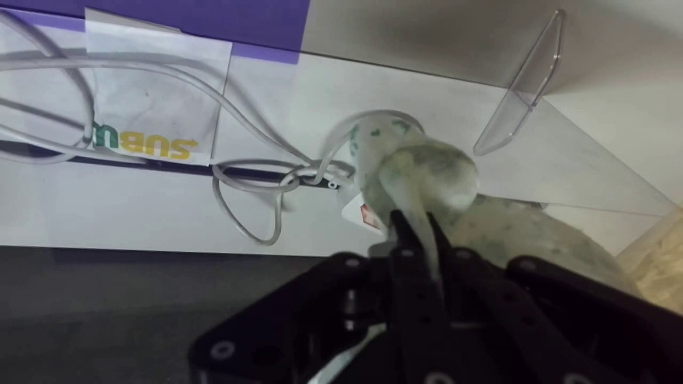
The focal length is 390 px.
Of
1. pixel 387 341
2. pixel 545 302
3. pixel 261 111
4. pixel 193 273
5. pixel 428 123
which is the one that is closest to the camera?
pixel 387 341

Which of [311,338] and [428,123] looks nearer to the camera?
[311,338]

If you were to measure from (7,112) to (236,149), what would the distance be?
0.222m

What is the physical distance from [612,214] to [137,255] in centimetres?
85.9

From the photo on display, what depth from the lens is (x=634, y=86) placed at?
543 millimetres

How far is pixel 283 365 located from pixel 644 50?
620mm

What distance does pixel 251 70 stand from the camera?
41.2 cm

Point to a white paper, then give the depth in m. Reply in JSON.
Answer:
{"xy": [155, 102], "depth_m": 0.404}

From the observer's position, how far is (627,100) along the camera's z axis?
0.560 m

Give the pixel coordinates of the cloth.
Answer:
[427,170]

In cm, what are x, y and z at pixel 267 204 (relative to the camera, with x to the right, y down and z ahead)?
(-10.7, 1.4, 55.0)

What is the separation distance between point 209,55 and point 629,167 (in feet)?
2.275

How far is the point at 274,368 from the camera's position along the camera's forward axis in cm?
8.7

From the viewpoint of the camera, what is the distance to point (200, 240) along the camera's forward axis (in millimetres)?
576

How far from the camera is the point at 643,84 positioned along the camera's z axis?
543 millimetres

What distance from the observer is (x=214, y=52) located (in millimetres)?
390

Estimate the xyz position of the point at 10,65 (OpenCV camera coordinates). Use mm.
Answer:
(-298, -115, 352)

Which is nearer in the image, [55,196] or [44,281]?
[55,196]

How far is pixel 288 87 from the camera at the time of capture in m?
0.436
